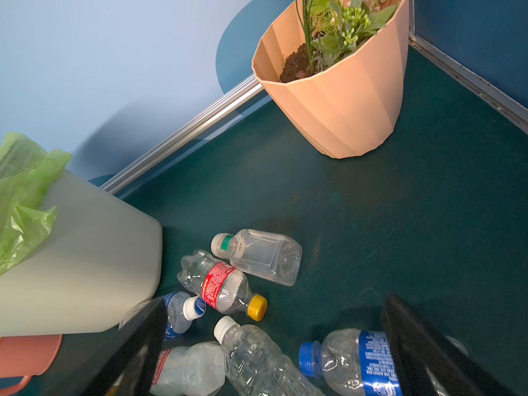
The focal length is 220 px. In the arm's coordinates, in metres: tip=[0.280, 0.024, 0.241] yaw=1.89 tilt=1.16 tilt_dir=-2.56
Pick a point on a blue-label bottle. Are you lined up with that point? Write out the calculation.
Blue-label bottle: at (354, 363)
Going straight down, the gripper lands at: (358, 333)
Error right in the picture ≈ -0.008 m
Error up in the picture ≈ -0.023 m
Picture right, in the arm's axes = (cos(yaw), sin(yaw)) = (cos(1.89), sin(1.89)) = (-0.314, 0.949)
Picture up, in the arm's axes = (-sin(yaw), cos(yaw)) = (-0.949, -0.314)
Move = error right × picture right + error up × picture up = -0.008 × (-0.314, 0.949) + (-0.023) × (-0.949, -0.314) = (0.024, 0.000) m
Target = tip + move = (0.280, 0.024) + (0.024, 0.000) = (0.304, 0.024) m
Length of the move = √(0.024² + 0.000²) = 0.024 m
Lined up (within 0.02 m)? 0.024 ≥ 0.02, so no
